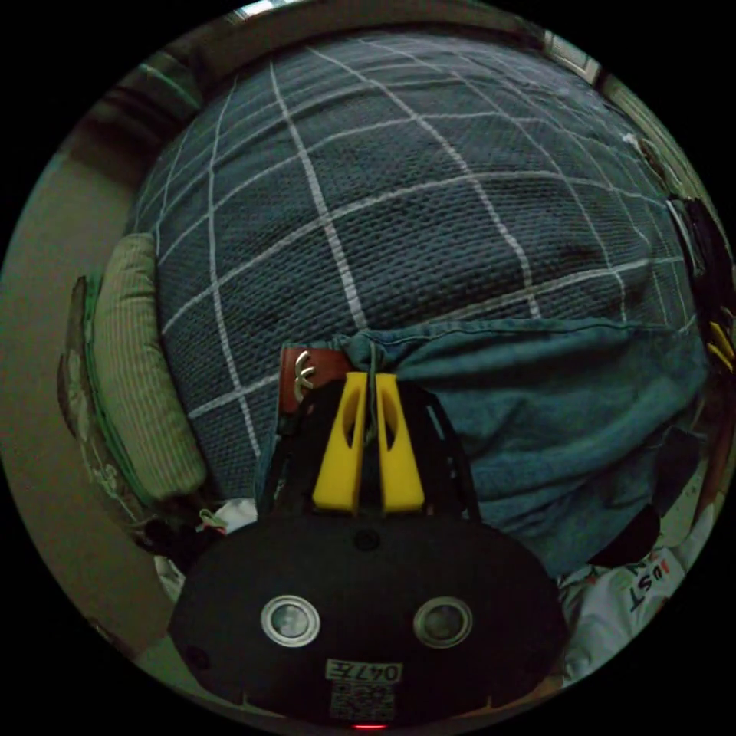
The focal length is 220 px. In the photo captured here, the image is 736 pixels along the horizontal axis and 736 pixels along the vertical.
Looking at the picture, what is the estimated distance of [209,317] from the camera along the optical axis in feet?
0.857

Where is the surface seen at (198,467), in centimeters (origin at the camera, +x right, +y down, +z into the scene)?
(-27.1, 14.6, 25.4)

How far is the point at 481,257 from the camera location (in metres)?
0.196

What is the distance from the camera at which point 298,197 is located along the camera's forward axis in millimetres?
226

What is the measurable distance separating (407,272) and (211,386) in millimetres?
306

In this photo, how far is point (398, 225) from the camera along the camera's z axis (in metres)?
0.209

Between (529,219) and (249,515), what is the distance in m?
0.540

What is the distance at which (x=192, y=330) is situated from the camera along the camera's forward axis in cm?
26.8

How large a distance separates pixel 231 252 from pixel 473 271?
1.068 feet

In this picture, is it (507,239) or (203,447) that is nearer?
(507,239)

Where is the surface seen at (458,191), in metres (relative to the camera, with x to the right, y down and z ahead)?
(0.103, -0.217, 0.192)

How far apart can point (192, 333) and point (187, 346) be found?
2.5cm

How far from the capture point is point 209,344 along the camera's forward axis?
264 mm

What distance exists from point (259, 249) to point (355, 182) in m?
0.154

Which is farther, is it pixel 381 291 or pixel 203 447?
pixel 203 447

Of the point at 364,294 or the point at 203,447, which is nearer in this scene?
the point at 364,294

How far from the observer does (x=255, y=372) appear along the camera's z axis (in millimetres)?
255

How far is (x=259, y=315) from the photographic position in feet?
0.814

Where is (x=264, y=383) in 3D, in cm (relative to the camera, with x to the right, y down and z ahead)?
(-13.7, 1.3, 25.4)

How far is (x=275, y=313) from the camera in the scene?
9.61 inches

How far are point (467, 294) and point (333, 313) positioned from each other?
145 millimetres
